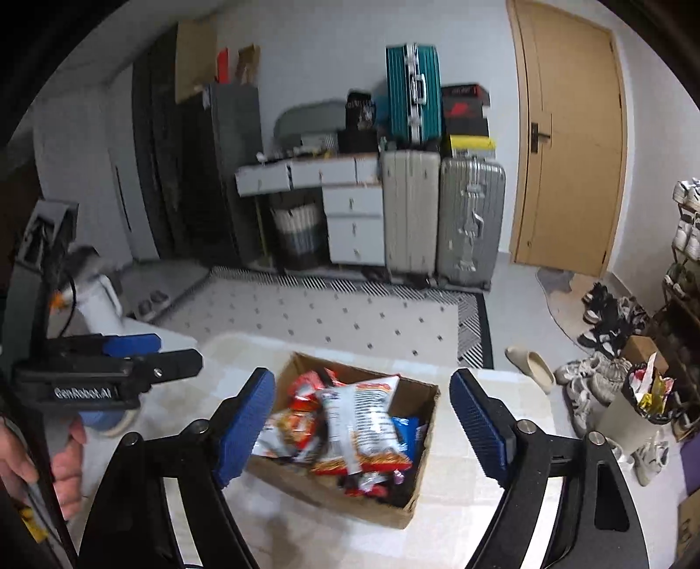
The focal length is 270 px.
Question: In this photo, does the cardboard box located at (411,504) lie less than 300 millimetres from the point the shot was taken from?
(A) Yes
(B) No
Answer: A

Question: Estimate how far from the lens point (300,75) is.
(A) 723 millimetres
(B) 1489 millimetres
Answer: B

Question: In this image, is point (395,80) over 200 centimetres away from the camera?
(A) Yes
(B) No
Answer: B

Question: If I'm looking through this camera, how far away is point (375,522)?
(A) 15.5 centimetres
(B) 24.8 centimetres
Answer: B

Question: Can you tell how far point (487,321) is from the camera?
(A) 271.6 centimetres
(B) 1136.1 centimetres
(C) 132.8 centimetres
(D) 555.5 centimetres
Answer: C

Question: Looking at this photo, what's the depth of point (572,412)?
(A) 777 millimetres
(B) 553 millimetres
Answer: A

